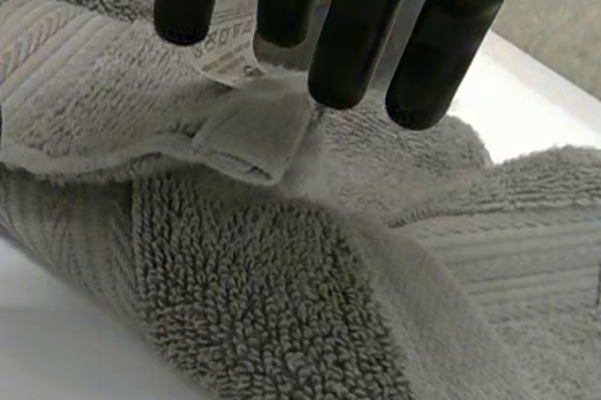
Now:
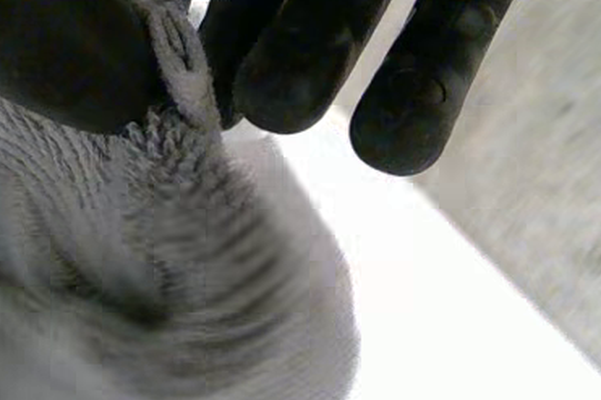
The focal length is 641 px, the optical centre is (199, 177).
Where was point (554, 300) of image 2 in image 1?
out of view
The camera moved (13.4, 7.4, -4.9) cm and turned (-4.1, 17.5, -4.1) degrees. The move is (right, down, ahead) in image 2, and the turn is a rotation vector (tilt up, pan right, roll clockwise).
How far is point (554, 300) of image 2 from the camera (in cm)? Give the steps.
Match in image 1: out of view, so can't triangulate
Depth by eye ≈ 57.9 cm
